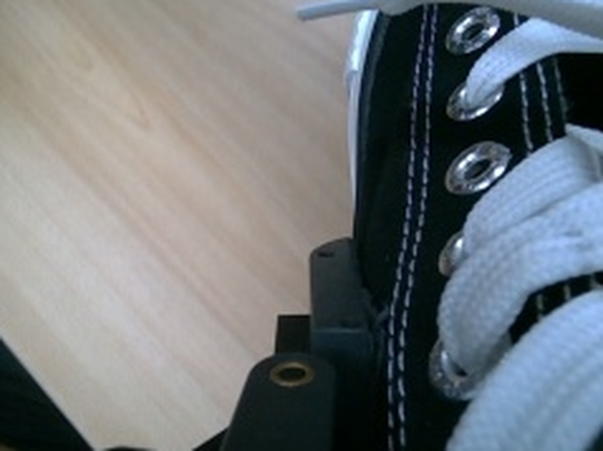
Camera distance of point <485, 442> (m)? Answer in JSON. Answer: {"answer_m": 0.057}
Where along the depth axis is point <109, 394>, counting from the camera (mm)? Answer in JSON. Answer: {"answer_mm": 256}
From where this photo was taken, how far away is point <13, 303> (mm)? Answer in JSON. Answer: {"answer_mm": 274}
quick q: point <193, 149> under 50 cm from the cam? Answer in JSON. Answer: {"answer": true}
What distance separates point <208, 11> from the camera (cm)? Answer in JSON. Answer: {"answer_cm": 29.1}
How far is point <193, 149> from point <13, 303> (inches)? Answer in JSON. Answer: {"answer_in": 4.6}
